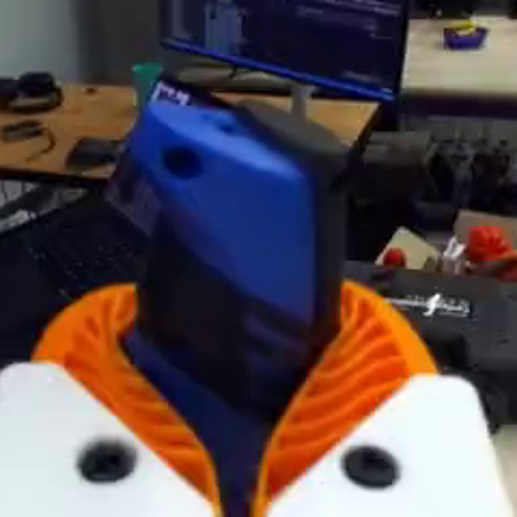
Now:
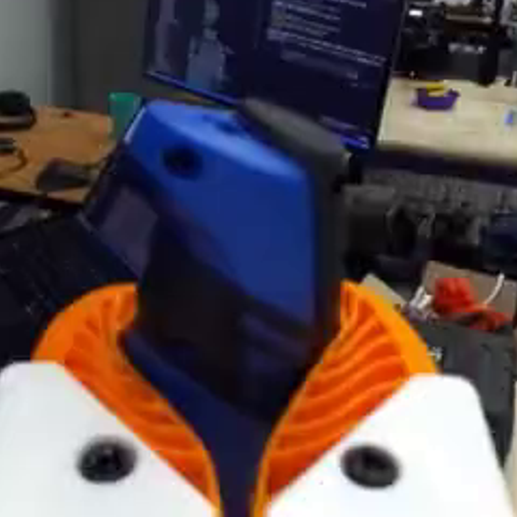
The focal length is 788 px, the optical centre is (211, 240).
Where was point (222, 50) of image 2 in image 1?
[238, 13]
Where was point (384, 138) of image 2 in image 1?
[410, 86]
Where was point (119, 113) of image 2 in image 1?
[142, 84]
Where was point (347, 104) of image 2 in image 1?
[368, 57]
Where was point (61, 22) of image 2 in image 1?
out of view
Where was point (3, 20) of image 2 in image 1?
out of view
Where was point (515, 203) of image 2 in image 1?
out of view
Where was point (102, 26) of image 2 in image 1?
out of view
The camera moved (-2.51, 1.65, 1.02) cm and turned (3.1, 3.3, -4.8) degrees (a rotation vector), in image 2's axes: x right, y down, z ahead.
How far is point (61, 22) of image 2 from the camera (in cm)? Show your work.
Match in image 1: out of view, so can't triangulate
Estimated depth ≈ 351.5 cm
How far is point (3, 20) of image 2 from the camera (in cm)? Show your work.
Match in image 1: out of view, so can't triangulate
Estimated depth ≈ 315.7 cm
